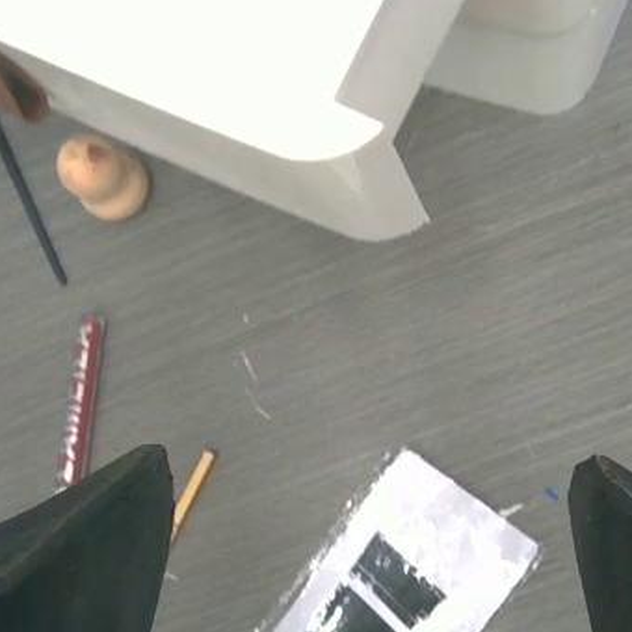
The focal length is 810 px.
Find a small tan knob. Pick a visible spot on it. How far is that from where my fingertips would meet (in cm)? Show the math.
Where the fingertips would meet: pixel (368, 473), depth ~ 14.9 cm
Small tan knob: pixel (101, 171), depth ~ 40.4 cm
Ahead = object depth - fingertip depth = 40.4 - 14.9 = 25.5 cm
Right of the fingertips ~ -14.0 cm
Down from the fingertips ~ -12.1 cm
Total distance = sqrt(ahead**2 + right**2 + down**2) = sqrt(25.5**2 + (-14.0)**2 + (-12.1)**2) = 31.5 cm
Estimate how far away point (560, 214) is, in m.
0.401
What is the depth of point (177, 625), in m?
0.402
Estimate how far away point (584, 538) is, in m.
0.141
